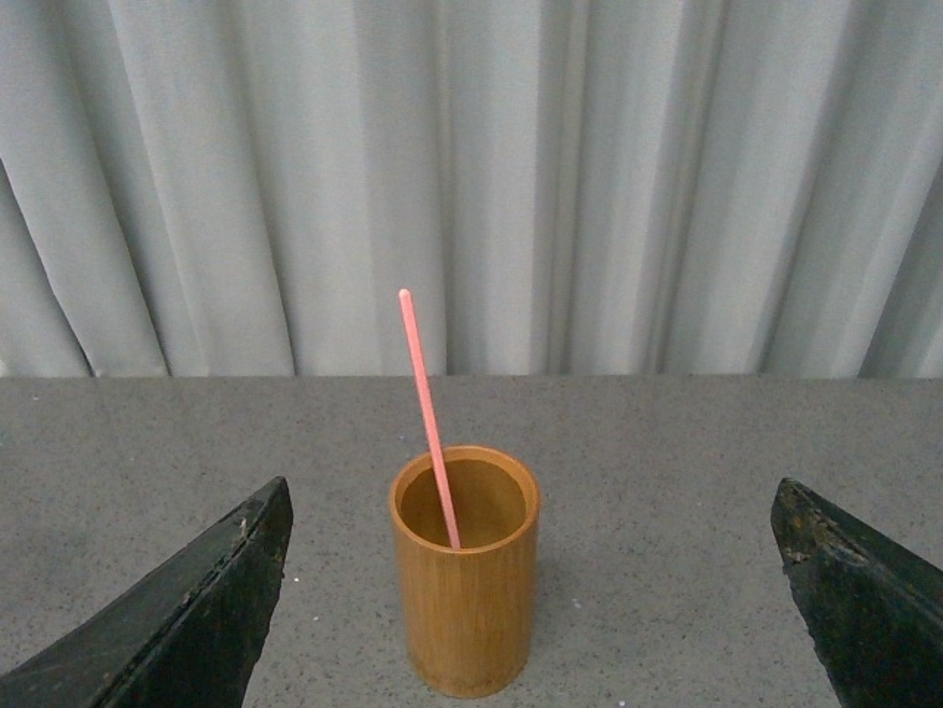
How distant is the chopstick near (429,421) from the gripper fingertips? Use cm. Return JSON.
Answer:
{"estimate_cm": 23.7}
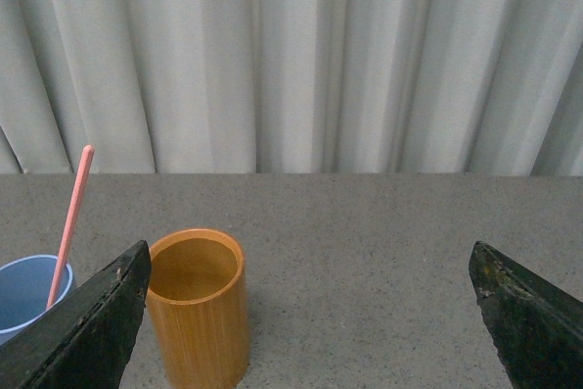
How distant is the blue cup from the gripper fingertips? Use cm. Return JSON.
Answer:
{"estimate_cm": 35.5}
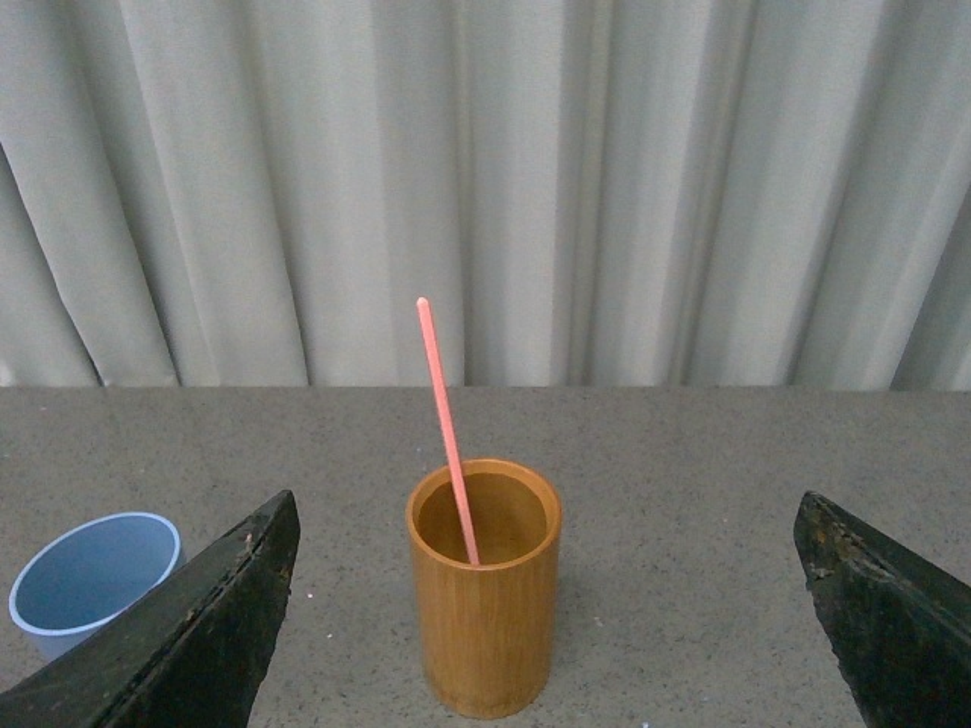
How distant is the holder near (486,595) from the gripper fingertips? Use cm. Return JSON.
Answer:
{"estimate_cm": 20.5}
